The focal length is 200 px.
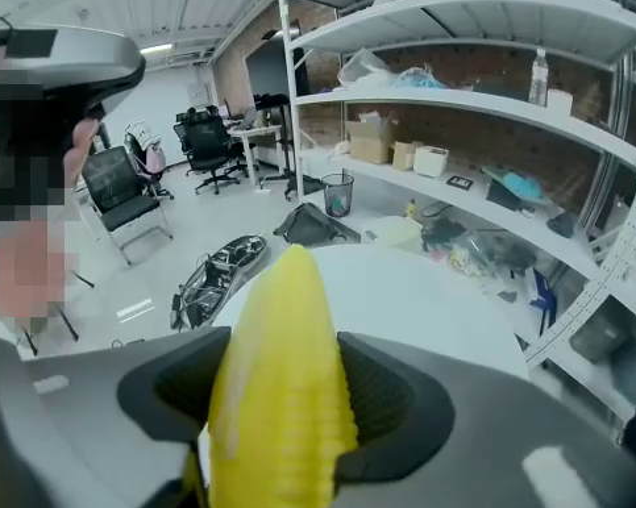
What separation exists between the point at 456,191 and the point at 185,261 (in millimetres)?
1749

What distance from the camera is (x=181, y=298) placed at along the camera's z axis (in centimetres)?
90.4

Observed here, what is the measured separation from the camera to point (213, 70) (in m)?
3.039

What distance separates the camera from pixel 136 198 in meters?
1.261

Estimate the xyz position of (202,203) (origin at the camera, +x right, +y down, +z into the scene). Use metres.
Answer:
(-1.385, -0.603, 2.078)

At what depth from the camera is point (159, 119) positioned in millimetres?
3067

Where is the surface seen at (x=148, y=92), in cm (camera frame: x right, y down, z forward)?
(-366.5, -359.9, 257.5)

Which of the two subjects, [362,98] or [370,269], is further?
[362,98]

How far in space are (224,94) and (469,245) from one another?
193.56 inches

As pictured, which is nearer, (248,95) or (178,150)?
(248,95)

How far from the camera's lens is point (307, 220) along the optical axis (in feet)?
4.909

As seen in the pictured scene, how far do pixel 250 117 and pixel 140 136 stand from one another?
1.403 metres

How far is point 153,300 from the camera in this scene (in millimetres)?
1028

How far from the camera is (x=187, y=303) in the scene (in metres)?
0.933

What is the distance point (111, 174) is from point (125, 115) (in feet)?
12.489

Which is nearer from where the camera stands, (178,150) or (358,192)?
(358,192)

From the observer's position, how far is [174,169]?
11.754ft
